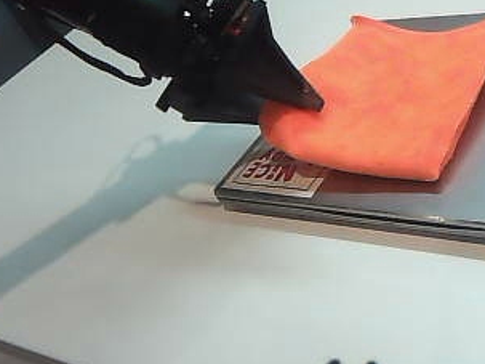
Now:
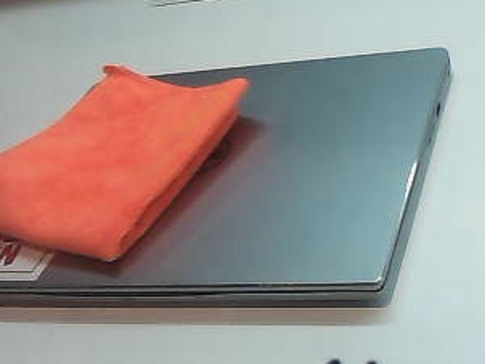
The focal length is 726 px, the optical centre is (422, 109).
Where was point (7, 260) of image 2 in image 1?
[285, 177]
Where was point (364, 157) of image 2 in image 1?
out of view
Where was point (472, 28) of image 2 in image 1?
out of view
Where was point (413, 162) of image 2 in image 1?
out of view
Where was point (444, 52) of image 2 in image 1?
out of view
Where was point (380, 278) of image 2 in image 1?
out of view
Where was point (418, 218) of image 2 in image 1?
out of view
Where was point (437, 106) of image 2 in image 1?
out of view
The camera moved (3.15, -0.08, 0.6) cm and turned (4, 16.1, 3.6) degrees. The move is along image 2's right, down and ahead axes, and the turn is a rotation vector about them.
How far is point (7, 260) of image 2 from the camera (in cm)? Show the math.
Same point in image 1: (285, 177)
Lens distortion: small
With the camera's turn undone = (285, 177) rotated by (-4, -16.1, -3.6) degrees = (60, 255)
Shift in x = 60 - 7 = 53 px
Pixels from centre = 60 - 422 = -362 px
Depth = (focal length × move right - pixels from centre × move ahead) / shift = (726 × 3.15 - (-362) × 0.6) / 53 = (2286.9 - (-217.2)) / 53 = 2504.1 / 53 = 47.2 cm
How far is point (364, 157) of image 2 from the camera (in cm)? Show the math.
Same point in image 1: out of view, so can't triangulate
Estimated depth ≈ 47.5 cm
